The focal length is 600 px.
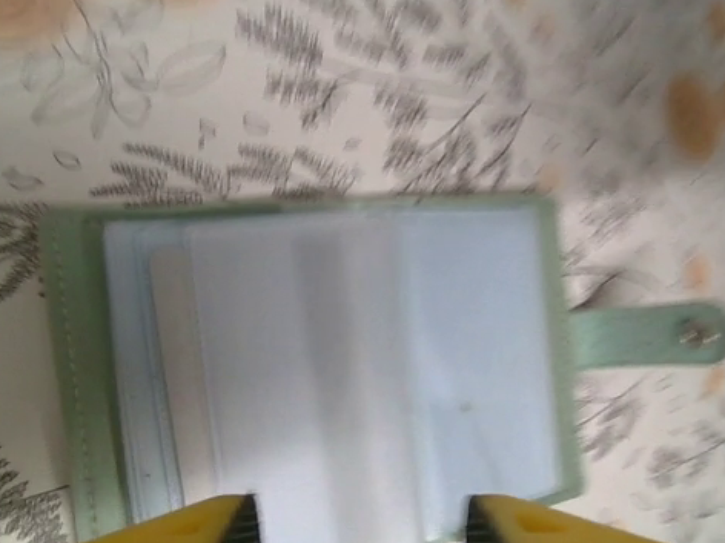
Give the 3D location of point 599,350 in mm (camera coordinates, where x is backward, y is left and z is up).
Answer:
(-214, -85, -28)

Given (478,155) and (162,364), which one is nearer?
(162,364)

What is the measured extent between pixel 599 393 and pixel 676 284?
0.065 metres

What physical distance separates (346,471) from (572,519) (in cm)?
8.7

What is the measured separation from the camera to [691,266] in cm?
25.5

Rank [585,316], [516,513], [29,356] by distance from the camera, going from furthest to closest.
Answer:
[585,316] > [29,356] > [516,513]

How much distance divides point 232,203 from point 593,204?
14.0 centimetres

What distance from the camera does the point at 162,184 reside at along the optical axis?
14.6 cm

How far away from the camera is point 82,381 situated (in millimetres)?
131

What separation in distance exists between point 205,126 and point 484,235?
89mm

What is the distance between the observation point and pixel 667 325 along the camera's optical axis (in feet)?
0.665

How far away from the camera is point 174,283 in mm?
136

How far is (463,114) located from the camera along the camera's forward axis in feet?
0.646

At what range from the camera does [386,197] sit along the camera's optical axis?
0.179 m

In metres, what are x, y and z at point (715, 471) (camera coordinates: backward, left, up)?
(-0.253, -0.151, -0.086)

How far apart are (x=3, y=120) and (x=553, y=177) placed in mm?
170

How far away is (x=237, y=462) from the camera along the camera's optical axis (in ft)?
0.459

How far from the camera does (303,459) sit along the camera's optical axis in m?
0.149

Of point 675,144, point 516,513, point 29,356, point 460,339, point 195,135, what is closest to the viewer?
point 516,513

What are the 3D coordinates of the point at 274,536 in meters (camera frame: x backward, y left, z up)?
(-0.143, 0.022, -0.065)

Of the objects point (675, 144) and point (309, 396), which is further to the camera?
point (675, 144)

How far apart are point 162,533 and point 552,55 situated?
8.15 inches
